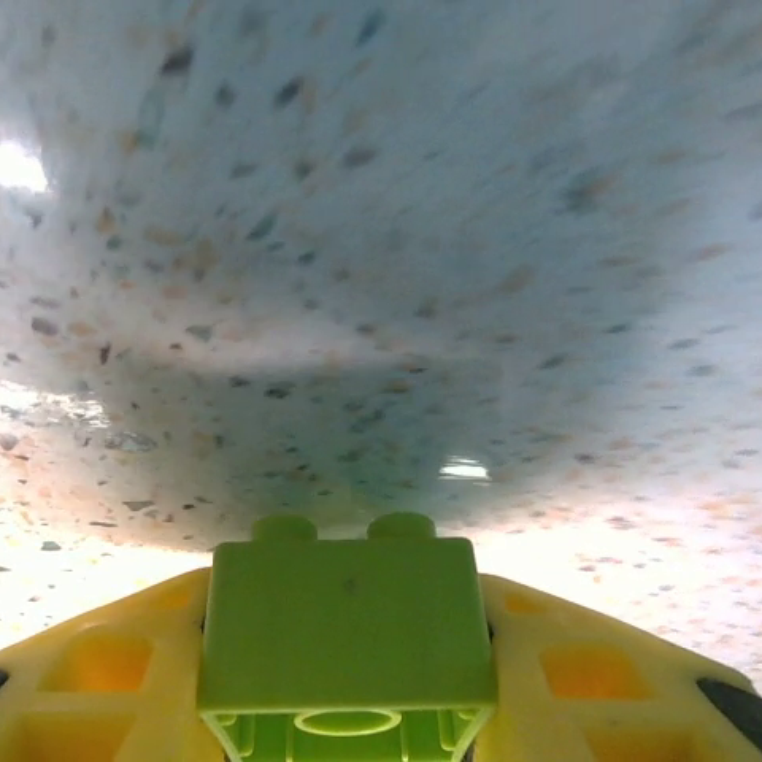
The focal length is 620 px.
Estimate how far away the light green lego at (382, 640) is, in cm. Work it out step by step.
True size ≈ 3.1 cm
Edges: (203, 640), (489, 640)
Apparent size = 489 - 203 = 286 px
Distance = focal length × true size / apparent size = 620 × 3.1 / 286 = 6.7 cm
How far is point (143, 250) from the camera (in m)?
0.061
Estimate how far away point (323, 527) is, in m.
0.097
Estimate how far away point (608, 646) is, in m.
0.066
